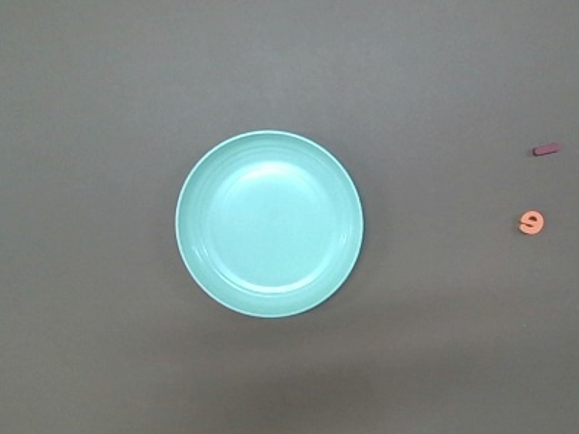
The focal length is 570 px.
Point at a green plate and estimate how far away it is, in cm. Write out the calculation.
Location: (269, 225)
Edge pixels: (175, 225), (364, 225)
Apparent size = 364 - 175 = 189 px
Real size ≈ 19.9 cm
Depth = focal length × real size / apparent size = 570 × 19.9 / 189 = 60.0 cm
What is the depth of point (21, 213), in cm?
61.0
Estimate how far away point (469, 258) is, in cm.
62.9
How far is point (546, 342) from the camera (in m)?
0.64
